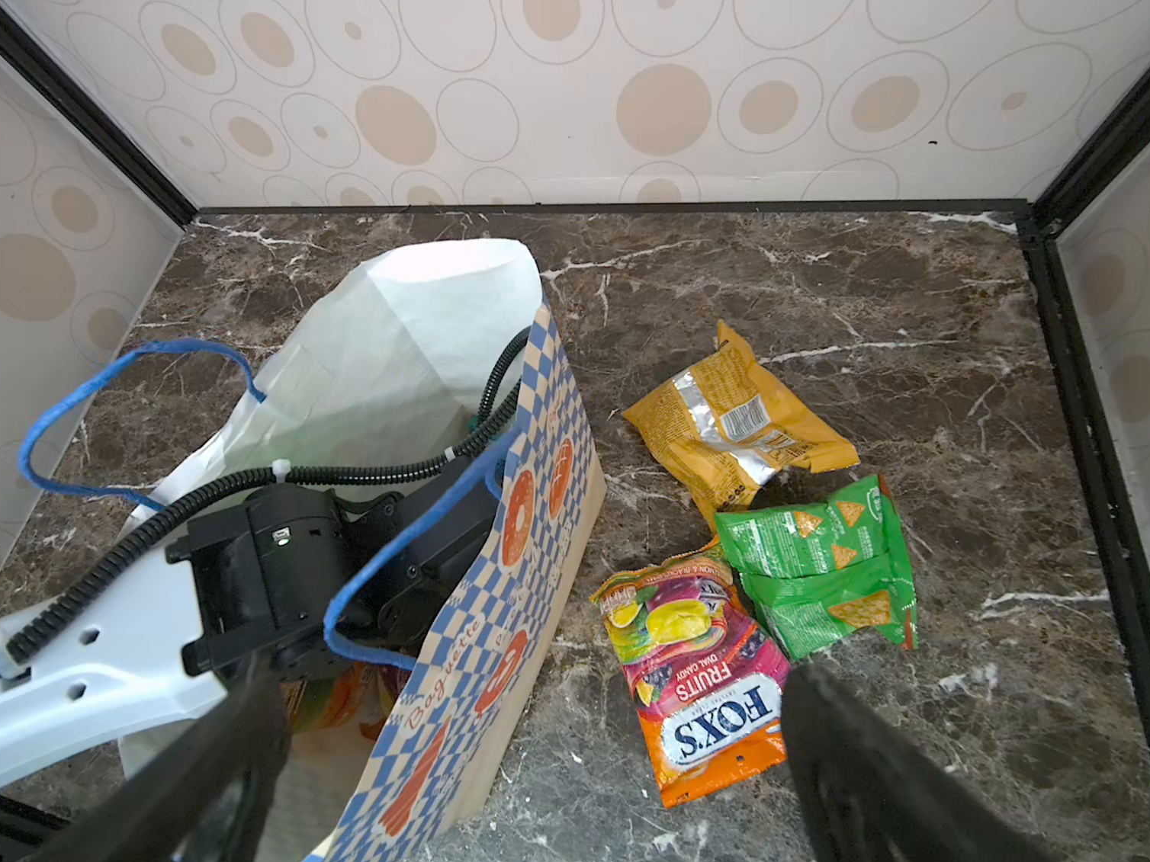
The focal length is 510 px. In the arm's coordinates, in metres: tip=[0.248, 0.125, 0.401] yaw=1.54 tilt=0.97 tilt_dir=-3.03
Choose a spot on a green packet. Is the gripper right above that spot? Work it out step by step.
Green packet: pixel (799, 539)
Going straight down, the gripper lands at: (627, 692)
Gap right in the picture ≈ 0.145 m
Gap up in the picture ≈ 0.098 m
Picture right, in the arm's axes = (cos(yaw), sin(yaw)) = (cos(1.54), sin(1.54)) = (0.031, 1.000)
Picture up, in the arm's axes = (-sin(yaw), cos(yaw)) = (-1.000, 0.031)
Move = gap right × picture right + gap up × picture up = 0.145 × (0.031, 1.000) + 0.098 × (-1.000, 0.031) = (-0.094, 0.148) m
Goal = tip + move = (0.248, 0.125) + (-0.094, 0.148) = (0.154, 0.273) m
Length of the move = √((-0.094)² + 0.148²) = 0.175 m
Lined up (within 0.02 m)? 0.175 ≥ 0.02, so no
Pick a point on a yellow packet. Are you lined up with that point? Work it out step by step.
Yellow packet: pixel (723, 425)
Going straight down, the gripper lands at: (627, 692)
Gap right in the picture ≈ 0.106 m
Gap up in the picture ≈ 0.198 m
Picture right, in the arm's axes = (cos(yaw), sin(yaw)) = (cos(1.54), sin(1.54)) = (0.031, 1.000)
Picture up, in the arm's axes = (-sin(yaw), cos(yaw)) = (-1.000, 0.031)
Move = gap right × picture right + gap up × picture up = 0.106 × (0.031, 1.000) + 0.198 × (-1.000, 0.031) = (-0.195, 0.112) m
Goal = tip + move = (0.248, 0.125) + (-0.195, 0.112) = (0.053, 0.237) m
Length of the move = √((-0.195)² + 0.112²) = 0.225 m
Lined up (within 0.02 m)? 0.225 ≥ 0.02, so no
